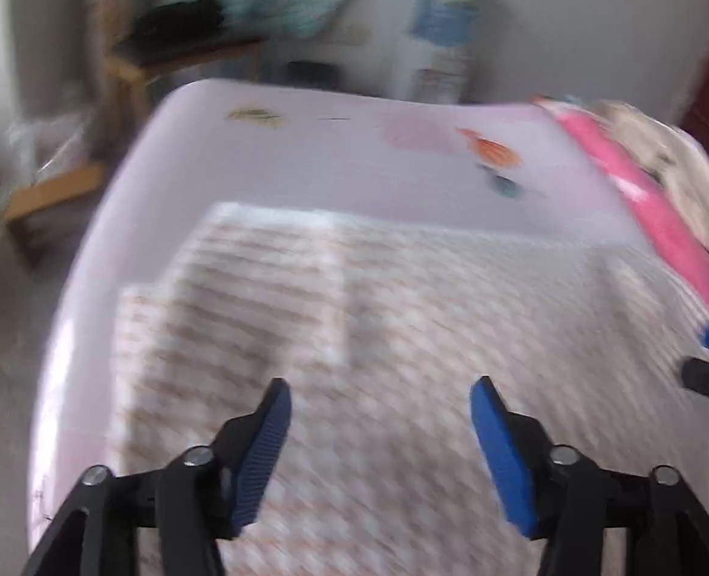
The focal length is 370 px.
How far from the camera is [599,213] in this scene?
1.229 ft

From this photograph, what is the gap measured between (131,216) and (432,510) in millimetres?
290

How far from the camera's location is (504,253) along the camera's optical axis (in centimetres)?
21.8

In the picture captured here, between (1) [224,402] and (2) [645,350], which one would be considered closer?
(1) [224,402]

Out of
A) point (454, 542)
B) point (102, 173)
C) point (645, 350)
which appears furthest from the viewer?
point (102, 173)

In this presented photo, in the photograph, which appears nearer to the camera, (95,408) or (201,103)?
(95,408)

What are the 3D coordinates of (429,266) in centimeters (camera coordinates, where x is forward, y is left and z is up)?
(20.3, -4.1, 1.2)

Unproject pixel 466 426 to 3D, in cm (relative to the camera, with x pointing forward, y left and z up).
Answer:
(15.5, -5.0, -6.3)

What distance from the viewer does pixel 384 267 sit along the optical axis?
0.657 feet

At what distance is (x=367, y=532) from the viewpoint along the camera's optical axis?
13.0 centimetres

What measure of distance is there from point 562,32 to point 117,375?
2241 millimetres

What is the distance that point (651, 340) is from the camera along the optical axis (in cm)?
20.7

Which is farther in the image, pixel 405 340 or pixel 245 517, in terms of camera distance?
pixel 405 340

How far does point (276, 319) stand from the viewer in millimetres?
180

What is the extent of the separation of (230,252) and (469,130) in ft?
1.319

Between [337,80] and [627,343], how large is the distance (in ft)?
4.602

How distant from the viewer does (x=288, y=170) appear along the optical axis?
1.095ft

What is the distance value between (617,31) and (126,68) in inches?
94.17

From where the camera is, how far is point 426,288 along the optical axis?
19.4 centimetres

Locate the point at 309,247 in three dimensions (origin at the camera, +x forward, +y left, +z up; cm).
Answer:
(20.7, 2.5, 2.3)

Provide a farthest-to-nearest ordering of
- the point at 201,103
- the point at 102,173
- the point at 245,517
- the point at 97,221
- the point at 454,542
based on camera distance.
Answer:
the point at 102,173 > the point at 201,103 > the point at 97,221 > the point at 454,542 > the point at 245,517

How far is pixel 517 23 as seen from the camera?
138.1 cm

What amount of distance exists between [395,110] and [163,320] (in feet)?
1.403
